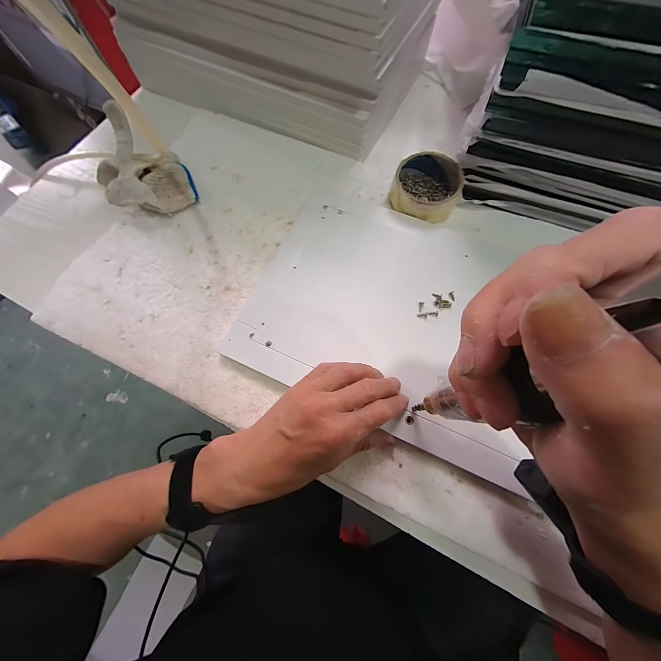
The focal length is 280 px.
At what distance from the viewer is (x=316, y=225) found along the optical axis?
36.3 cm

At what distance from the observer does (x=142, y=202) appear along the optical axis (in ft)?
1.162

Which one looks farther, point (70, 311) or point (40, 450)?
point (40, 450)

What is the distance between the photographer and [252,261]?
355mm

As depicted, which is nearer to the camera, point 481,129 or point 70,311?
point 481,129

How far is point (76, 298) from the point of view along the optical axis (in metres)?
0.348

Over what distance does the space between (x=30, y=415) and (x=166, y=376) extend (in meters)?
1.453

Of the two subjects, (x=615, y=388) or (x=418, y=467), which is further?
(x=418, y=467)

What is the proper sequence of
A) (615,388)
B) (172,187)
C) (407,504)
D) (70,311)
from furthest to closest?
1. (172,187)
2. (70,311)
3. (407,504)
4. (615,388)

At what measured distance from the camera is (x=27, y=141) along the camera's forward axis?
1591 mm

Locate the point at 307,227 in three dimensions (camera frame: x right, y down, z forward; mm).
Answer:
(-31, -134, 364)

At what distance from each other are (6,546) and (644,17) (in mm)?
653

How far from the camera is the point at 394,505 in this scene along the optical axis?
0.264m

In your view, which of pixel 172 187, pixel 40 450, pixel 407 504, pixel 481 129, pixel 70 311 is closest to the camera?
pixel 407 504

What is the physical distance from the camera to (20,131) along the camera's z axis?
5.071 feet

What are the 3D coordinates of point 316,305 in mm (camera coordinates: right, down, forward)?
(-16, -29, 330)

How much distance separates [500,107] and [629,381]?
33.3 cm

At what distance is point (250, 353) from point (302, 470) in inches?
5.33

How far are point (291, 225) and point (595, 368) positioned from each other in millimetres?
355

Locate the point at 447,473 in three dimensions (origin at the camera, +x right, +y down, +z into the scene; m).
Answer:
(0.114, 0.139, 0.274)

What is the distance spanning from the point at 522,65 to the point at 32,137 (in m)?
2.478

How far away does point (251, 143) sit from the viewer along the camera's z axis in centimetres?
42.4

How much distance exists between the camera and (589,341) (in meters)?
0.069
